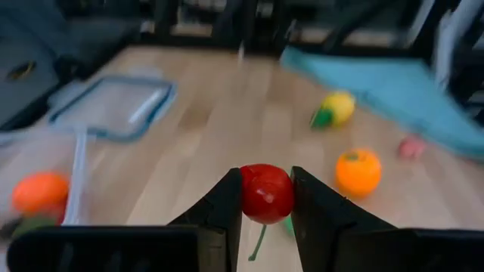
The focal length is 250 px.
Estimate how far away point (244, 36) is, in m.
0.586
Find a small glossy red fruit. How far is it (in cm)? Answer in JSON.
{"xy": [265, 192], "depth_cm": 9.1}
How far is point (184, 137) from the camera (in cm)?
38.2
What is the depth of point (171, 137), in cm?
38.3
